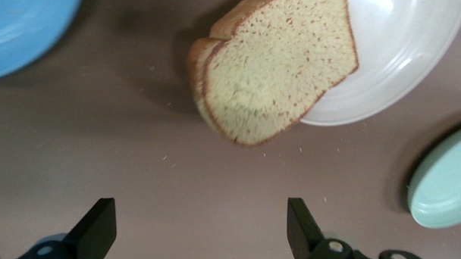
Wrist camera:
Please estimate how far the beige plate located at 408,7 lies ahead of the gripper tips along its pointing axis. Roughly is fine.
0.10 m
How far laterally do the gripper fingers have to travel to be aligned with the slice located at 279,76? Roughly is fine.
0.05 m to the right
If the gripper were to line up with the beige plate located at 408,7, would it shift left or right?
right
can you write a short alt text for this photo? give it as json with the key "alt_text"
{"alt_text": "sliced bread partly on a white plate, seen from above a brownish table with gripper fingers at the bottom edge"}
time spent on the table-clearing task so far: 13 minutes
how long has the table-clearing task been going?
it's been going for 13 minutes.
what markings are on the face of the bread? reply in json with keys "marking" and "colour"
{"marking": "scattered small specks", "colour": "brown"}
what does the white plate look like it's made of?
it looks like smooth, shiny plastic or ceramic.
